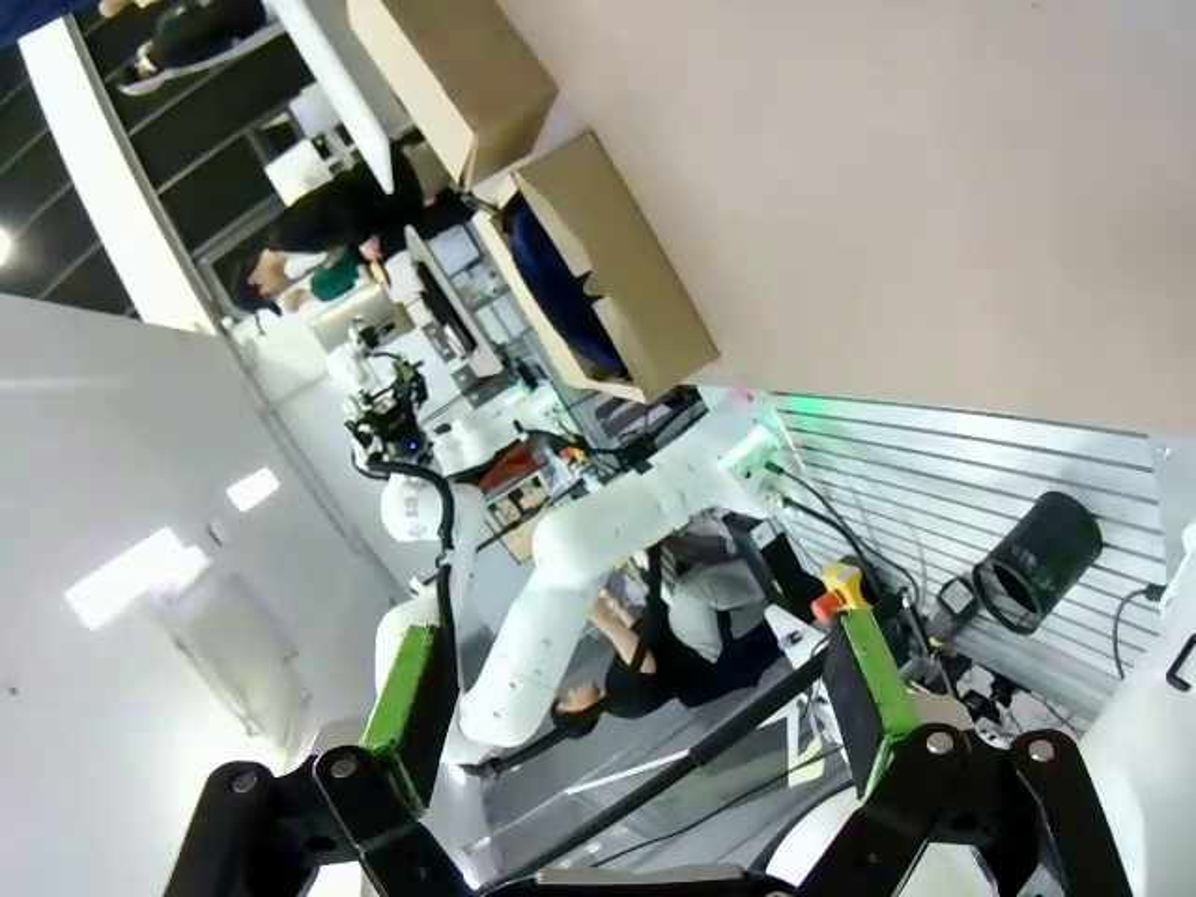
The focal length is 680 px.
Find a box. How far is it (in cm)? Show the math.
Location: (574, 191)
Endpoints: (530, 165), (659, 397)
Size in pixels = √((659 − 530)² + (397 − 165)²) = 265 px
Actual size ≈ 23.7 cm
Depth = focal length × actual size ÷ size in pixels = 680 × 23.7 ÷ 265 = 60.8 cm
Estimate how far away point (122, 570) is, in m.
2.320
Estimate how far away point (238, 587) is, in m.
3.236
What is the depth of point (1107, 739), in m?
0.253
